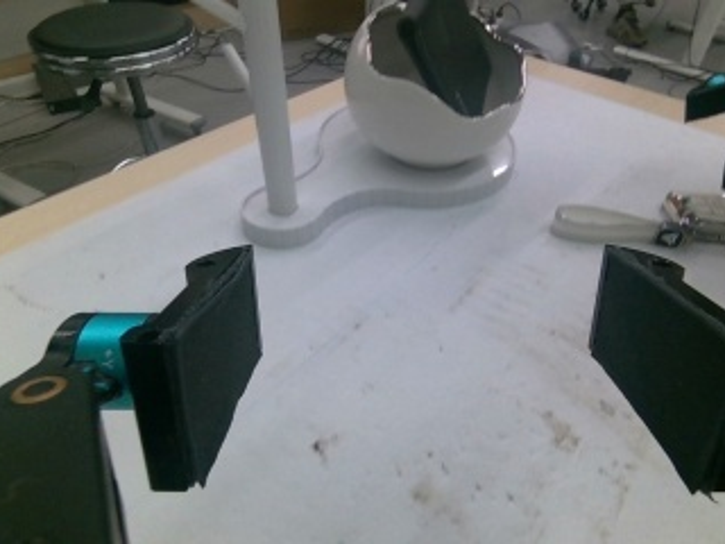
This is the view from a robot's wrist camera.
Input: Let me know the depth of the spot at pixel (431, 370).
Output: 260 mm.
Input: Compute the depth of the spot at pixel (180, 343) in camera coordinates.
Output: 71 mm.
Input: Quick one: depth of the spot at pixel (19, 64)?
Output: 1975 mm.
Input: Give me the depth of the spot at pixel (177, 368).
Output: 71 mm.
Input: Is it the spot at pixel (216, 245) or the spot at pixel (517, 445) that's farther from the camera?
Output: The spot at pixel (216, 245).
Input: What distance is the spot at pixel (161, 289) from the camera at?
Output: 302 mm.
